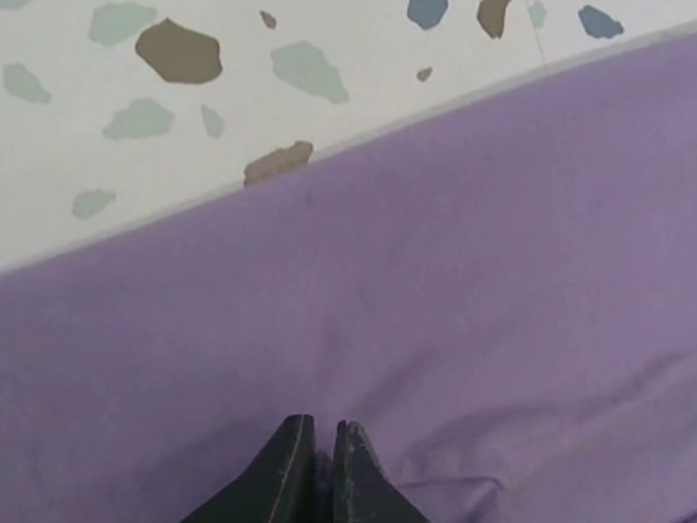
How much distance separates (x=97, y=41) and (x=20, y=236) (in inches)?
2.04

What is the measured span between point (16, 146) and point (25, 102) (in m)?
0.011

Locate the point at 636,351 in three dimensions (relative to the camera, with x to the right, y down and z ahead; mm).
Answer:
(88, 28, 205)

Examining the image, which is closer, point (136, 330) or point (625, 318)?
point (136, 330)

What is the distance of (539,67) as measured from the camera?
20.7 cm

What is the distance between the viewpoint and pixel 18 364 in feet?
0.516

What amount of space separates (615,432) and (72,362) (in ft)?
0.503

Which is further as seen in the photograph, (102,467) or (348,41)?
(348,41)

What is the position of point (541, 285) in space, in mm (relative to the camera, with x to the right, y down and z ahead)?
(56, 7, 197)

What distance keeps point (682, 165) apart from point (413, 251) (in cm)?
9.6

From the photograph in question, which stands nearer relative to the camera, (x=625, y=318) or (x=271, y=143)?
(x=271, y=143)

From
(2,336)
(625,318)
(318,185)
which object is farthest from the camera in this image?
(625,318)

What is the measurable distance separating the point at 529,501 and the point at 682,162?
11.6 cm

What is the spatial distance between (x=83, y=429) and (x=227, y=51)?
3.99 inches

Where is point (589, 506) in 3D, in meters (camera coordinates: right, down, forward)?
(0.071, 0.073, 0.196)

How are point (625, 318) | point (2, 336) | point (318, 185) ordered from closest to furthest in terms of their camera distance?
point (2, 336) → point (318, 185) → point (625, 318)

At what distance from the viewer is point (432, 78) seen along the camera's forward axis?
0.197 m

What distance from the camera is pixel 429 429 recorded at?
0.597 ft

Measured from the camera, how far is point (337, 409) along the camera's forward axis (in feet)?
0.572

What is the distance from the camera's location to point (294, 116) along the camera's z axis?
0.609 ft

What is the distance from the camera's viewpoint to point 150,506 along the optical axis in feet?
0.527

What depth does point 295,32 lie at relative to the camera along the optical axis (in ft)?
0.617

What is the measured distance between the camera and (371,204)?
18.5 centimetres
